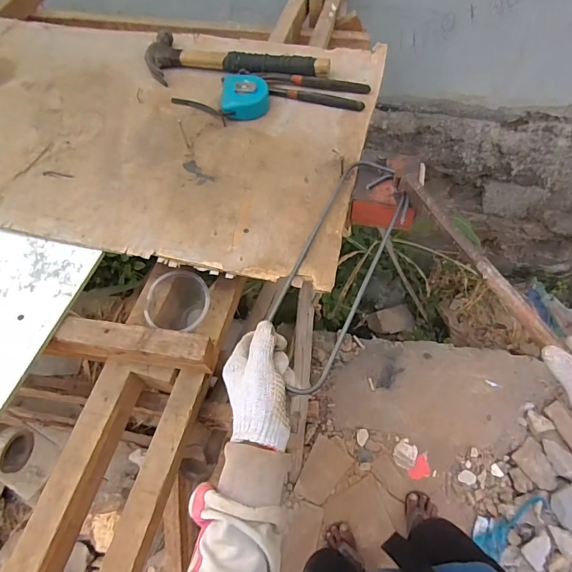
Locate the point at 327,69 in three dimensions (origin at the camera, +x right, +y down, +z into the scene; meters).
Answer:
(0.074, -0.380, 0.688)

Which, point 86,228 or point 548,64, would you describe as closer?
point 86,228

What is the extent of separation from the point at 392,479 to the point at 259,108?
1196 mm

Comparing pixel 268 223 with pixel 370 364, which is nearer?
pixel 268 223

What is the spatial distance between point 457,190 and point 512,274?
69.3cm

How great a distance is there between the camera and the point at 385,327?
198.6 centimetres

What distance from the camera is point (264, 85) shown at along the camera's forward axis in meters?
0.658

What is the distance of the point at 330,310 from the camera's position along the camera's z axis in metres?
1.721

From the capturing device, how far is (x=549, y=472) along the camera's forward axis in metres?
1.252

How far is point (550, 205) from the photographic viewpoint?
161.9cm

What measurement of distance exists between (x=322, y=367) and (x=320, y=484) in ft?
1.241

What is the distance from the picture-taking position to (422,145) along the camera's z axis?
60.66 inches

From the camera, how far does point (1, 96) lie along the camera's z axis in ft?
2.413

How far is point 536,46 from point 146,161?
51.30 inches

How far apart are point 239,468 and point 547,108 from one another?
1607mm

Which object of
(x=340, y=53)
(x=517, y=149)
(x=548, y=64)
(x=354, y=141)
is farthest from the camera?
(x=517, y=149)

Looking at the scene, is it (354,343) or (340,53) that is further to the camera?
(354,343)

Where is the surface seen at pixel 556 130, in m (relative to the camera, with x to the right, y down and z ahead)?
(1.009, -0.578, 1.437)

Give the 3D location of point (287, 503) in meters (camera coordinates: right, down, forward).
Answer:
(0.008, 0.675, 1.300)

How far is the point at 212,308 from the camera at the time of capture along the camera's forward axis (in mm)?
589

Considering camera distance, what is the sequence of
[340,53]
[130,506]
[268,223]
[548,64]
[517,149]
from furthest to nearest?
1. [517,149]
2. [548,64]
3. [340,53]
4. [268,223]
5. [130,506]

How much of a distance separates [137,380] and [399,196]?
0.444m

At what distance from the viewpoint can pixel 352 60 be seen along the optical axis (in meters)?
0.714
